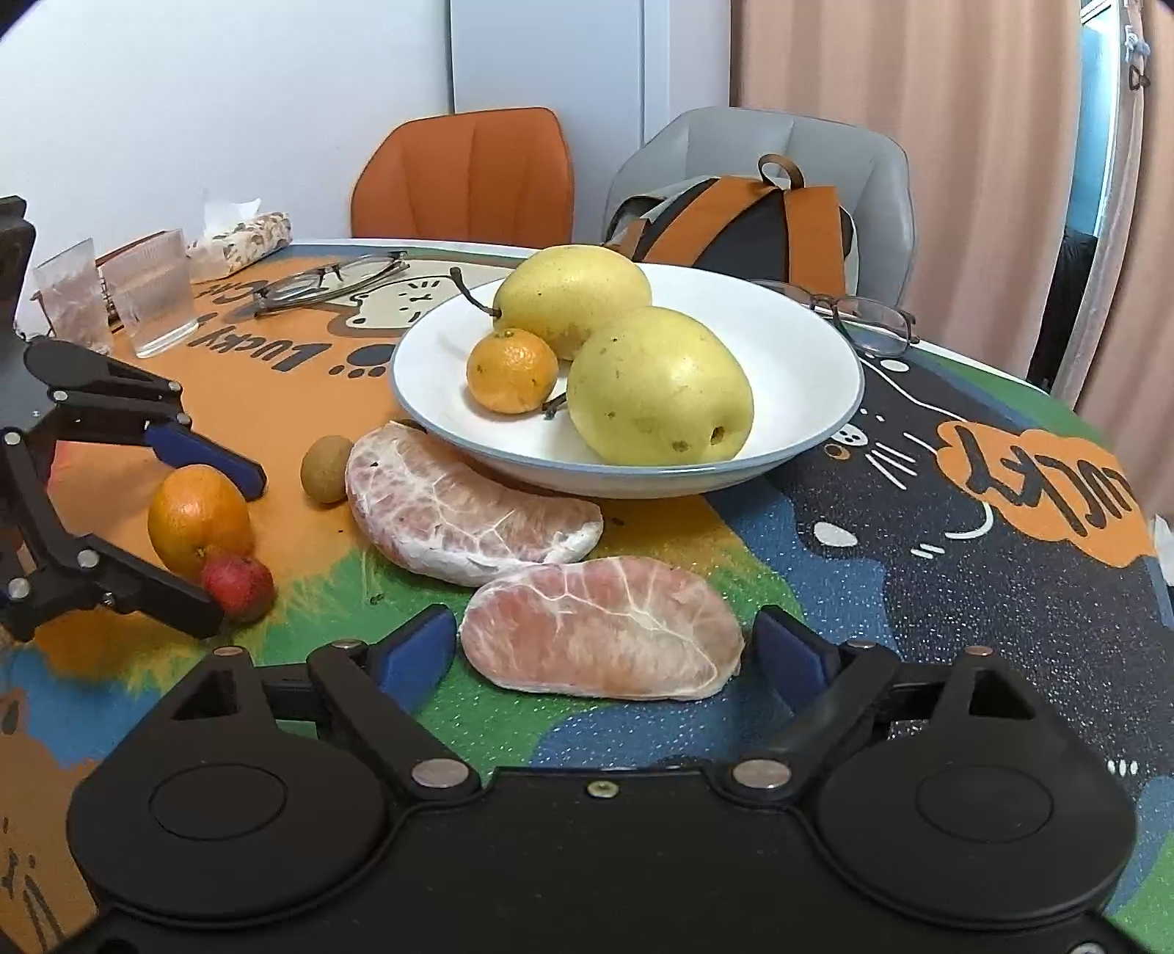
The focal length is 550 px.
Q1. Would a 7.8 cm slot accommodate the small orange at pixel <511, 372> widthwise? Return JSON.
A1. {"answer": true}

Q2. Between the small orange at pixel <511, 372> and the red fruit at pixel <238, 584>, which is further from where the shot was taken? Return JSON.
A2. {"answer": "small orange"}

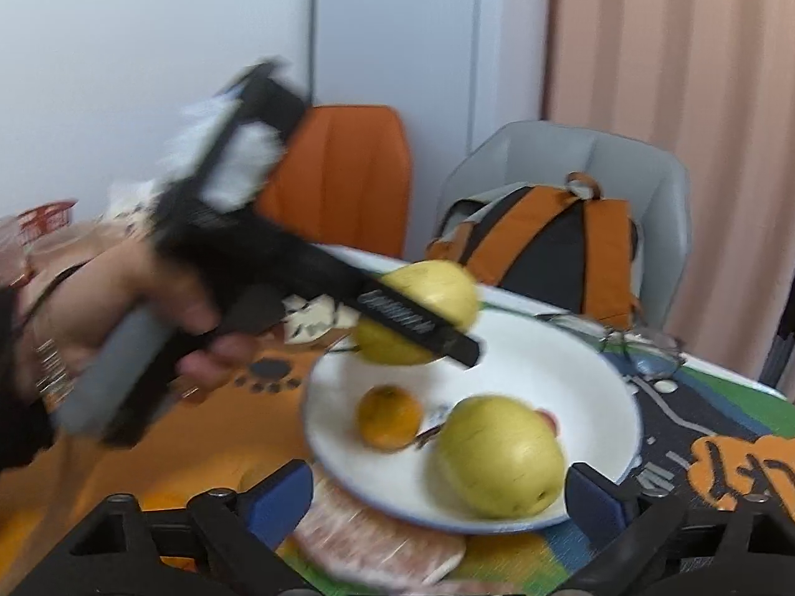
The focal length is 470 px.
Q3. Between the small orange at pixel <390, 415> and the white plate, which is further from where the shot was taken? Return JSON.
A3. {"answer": "white plate"}

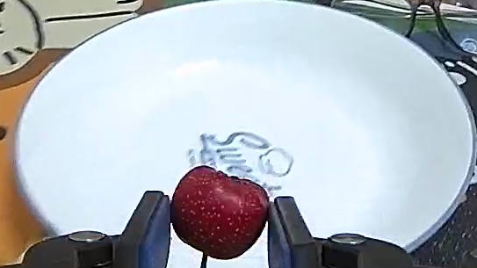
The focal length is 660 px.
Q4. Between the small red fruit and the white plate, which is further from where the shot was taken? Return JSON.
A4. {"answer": "white plate"}

